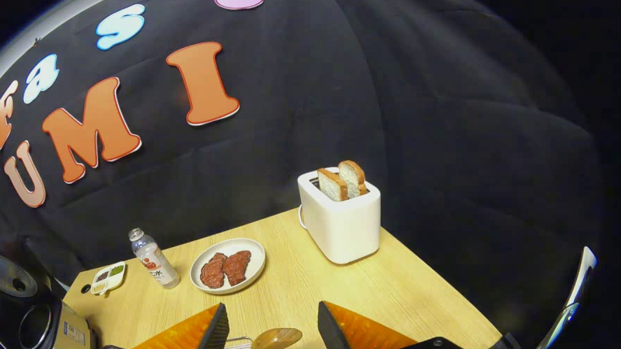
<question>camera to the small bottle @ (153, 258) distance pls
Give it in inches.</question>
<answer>15.3 inches.</answer>
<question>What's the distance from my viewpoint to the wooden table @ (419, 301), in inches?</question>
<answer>11.5 inches.</answer>
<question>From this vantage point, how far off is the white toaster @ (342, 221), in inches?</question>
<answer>15.2 inches.</answer>
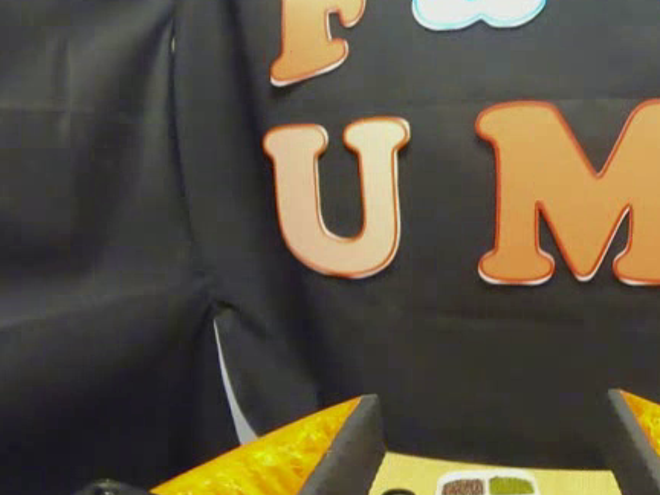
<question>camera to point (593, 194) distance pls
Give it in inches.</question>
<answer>24.5 inches.</answer>
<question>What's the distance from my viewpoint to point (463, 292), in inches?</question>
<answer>30.3 inches.</answer>
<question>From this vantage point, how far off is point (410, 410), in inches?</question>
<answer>33.8 inches.</answer>
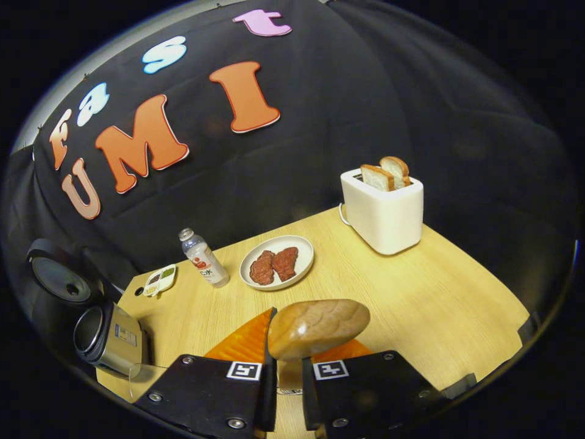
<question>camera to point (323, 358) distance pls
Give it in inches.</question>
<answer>2.9 inches.</answer>
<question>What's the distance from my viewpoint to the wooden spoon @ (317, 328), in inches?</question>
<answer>2.8 inches.</answer>
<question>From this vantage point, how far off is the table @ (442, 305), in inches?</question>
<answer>8.8 inches.</answer>
